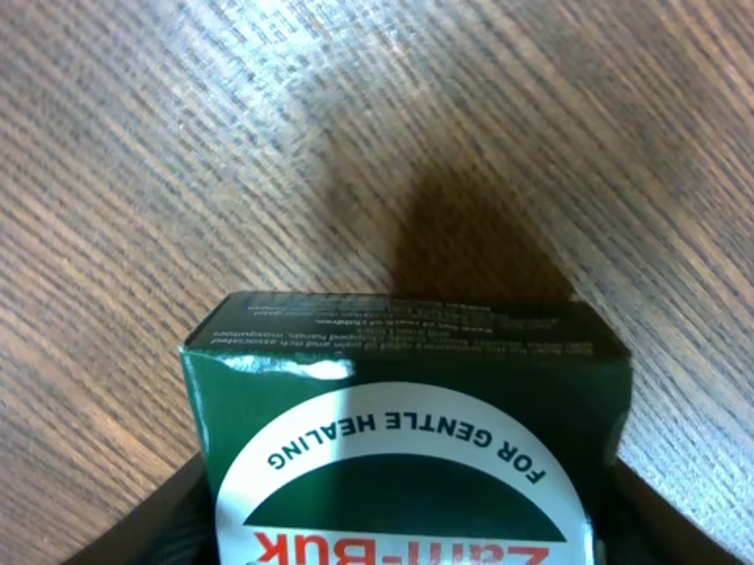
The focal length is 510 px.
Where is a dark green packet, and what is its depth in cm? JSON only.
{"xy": [410, 421], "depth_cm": 6.9}
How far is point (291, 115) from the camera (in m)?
0.085
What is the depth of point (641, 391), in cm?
10.3
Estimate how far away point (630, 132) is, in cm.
8.7
